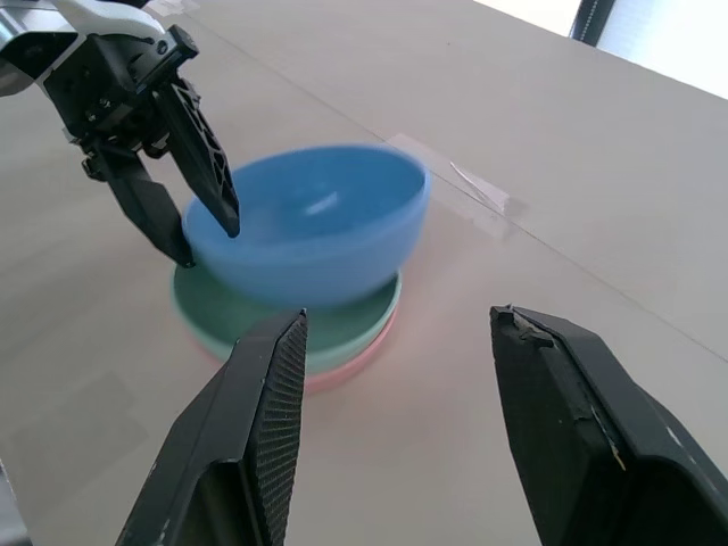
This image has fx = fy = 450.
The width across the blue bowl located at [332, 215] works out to 12.6 cm.
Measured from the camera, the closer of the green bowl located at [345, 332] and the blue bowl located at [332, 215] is the green bowl.
